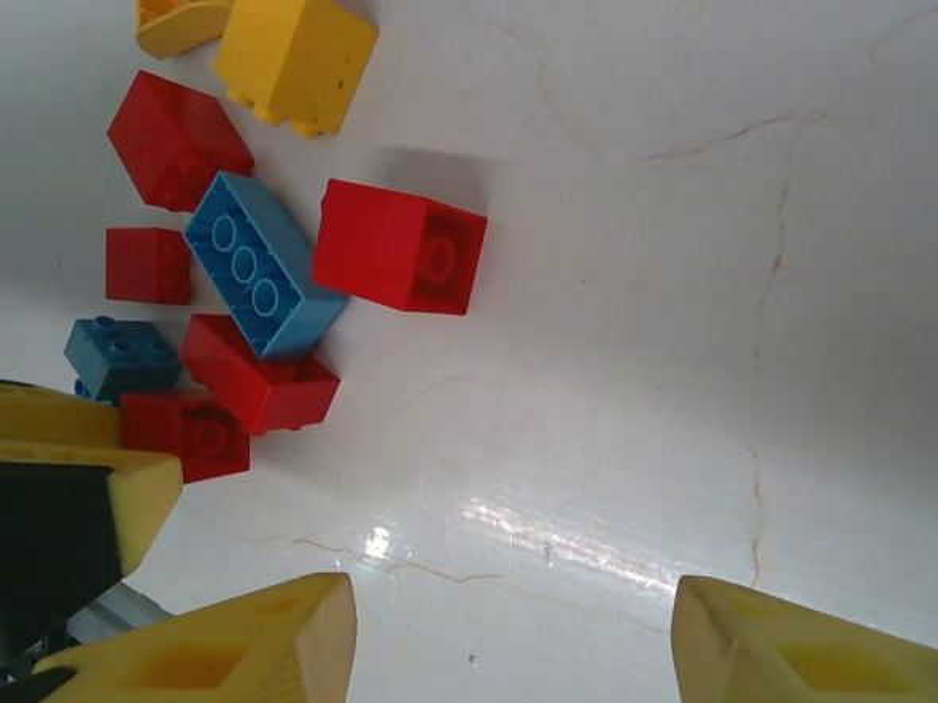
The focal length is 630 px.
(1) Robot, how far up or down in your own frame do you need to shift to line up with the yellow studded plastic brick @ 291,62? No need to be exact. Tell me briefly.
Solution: The yellow studded plastic brick @ 291,62 is 0.07m up.
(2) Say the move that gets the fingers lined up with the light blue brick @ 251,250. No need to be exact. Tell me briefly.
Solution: Approximately 0.09m to the left and 0.02m up.
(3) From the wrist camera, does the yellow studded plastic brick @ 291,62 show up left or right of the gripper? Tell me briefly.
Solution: Left, as far as I can tell.
